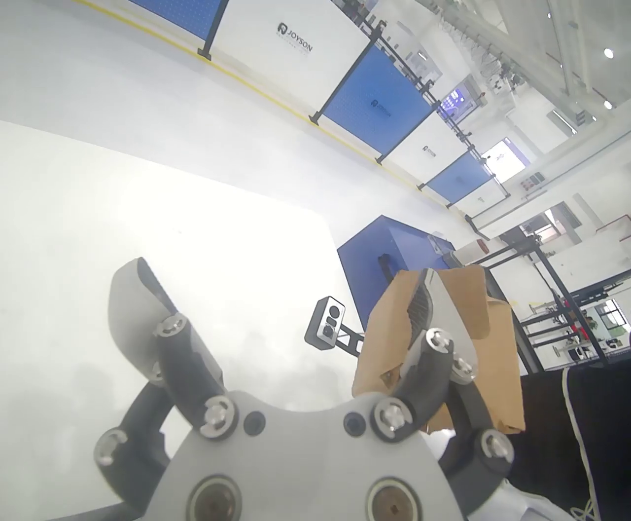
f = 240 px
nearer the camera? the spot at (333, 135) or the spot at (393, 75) Between the spot at (393, 75) and the spot at (333, 135), the nearer to the camera turns out to be the spot at (393, 75).
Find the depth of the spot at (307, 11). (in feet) In camera coordinates, the spot at (307, 11) has a depth of 7.3 feet.
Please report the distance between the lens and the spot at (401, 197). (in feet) As far as I can tell, the spot at (401, 197) is 12.6 feet from the camera.
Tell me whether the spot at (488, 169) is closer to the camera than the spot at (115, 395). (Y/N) N
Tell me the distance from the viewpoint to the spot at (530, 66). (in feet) The distance from the camera to the spot at (530, 66) is 12.5 feet.
